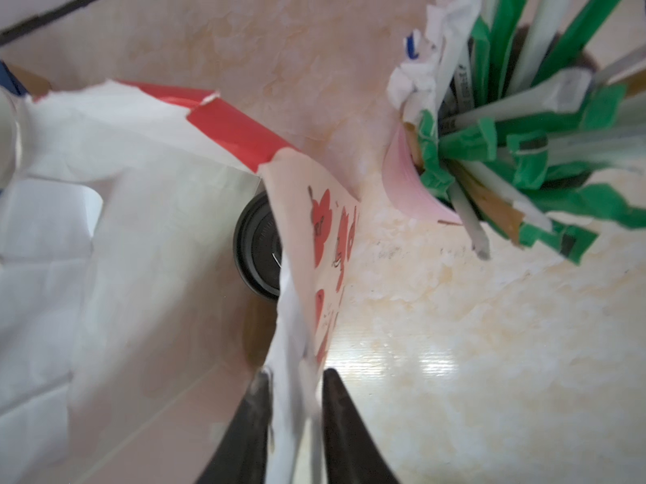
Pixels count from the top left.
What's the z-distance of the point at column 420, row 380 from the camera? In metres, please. 0.337 metres
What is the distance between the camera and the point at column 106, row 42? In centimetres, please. 35.9 centimetres
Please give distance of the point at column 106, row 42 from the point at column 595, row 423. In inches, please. 29.5 inches
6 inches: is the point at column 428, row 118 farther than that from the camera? No
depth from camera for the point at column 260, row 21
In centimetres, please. 32.7 centimetres
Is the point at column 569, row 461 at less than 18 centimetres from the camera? No
